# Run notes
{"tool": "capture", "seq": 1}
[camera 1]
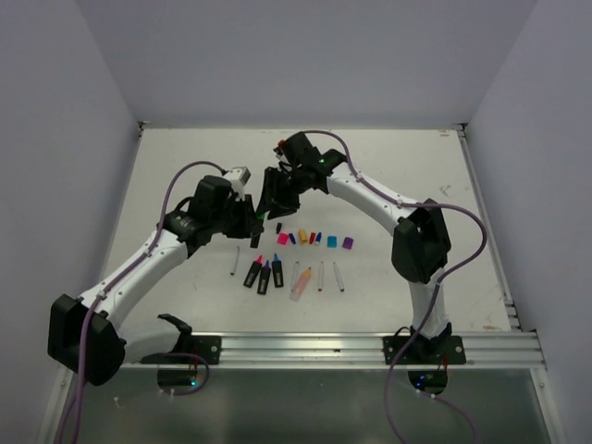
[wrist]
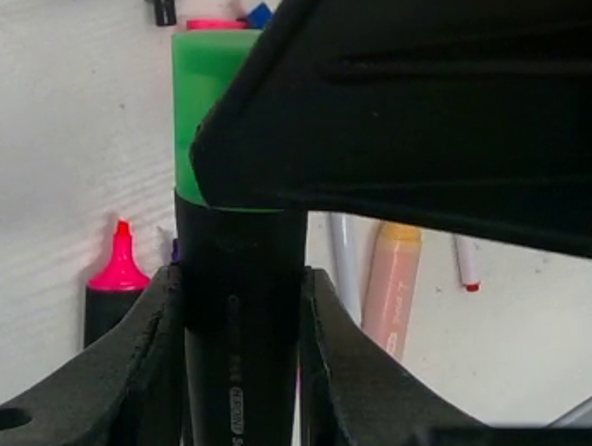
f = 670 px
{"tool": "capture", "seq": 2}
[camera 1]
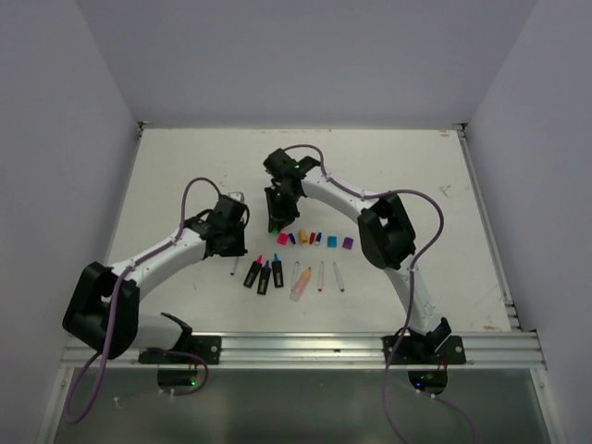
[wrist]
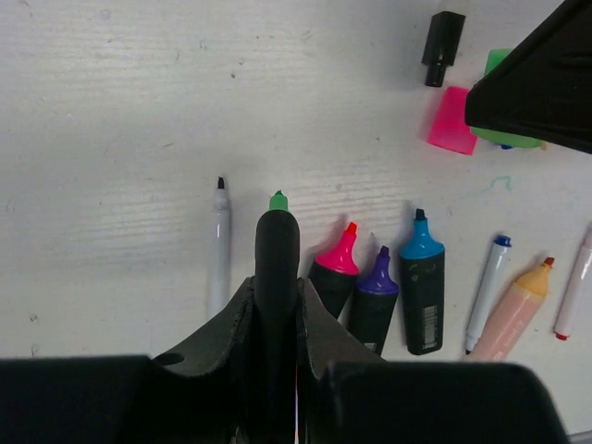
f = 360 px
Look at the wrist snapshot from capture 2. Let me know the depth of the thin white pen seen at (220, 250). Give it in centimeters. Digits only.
19.6

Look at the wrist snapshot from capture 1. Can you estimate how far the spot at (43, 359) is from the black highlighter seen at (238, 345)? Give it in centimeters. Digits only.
17.1

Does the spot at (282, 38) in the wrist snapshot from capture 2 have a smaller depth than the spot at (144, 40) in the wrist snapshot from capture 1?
yes

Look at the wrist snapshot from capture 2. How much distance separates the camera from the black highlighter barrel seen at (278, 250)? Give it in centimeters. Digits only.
12.8

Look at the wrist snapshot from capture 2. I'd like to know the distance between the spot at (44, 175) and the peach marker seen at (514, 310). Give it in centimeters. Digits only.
28.2

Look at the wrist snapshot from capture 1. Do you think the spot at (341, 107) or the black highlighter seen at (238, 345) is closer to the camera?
spot at (341, 107)

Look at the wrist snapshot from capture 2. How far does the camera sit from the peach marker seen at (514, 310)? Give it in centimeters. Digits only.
23.5

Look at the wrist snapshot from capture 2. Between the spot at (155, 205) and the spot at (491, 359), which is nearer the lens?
spot at (155, 205)

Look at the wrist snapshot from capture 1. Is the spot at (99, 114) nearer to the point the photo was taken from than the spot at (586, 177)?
no

